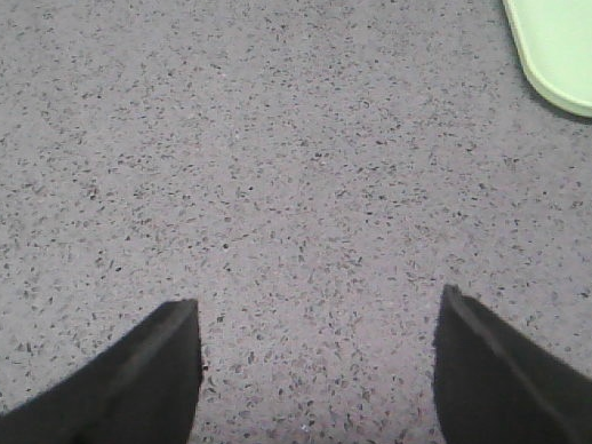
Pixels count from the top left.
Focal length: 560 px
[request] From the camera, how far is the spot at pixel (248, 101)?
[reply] Maybe 29.0 cm.
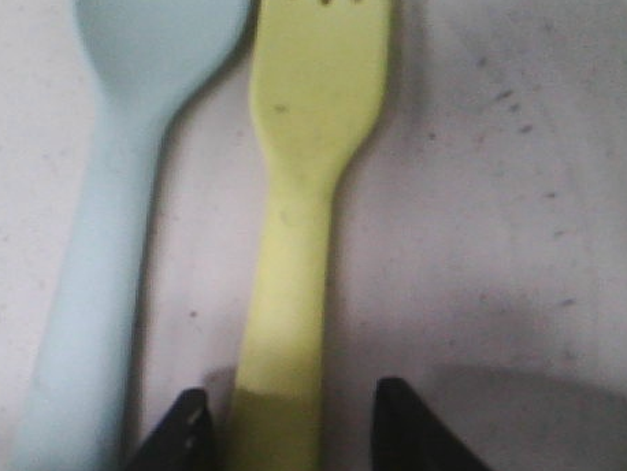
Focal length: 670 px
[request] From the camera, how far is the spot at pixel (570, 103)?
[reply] Maybe 12.5 cm.
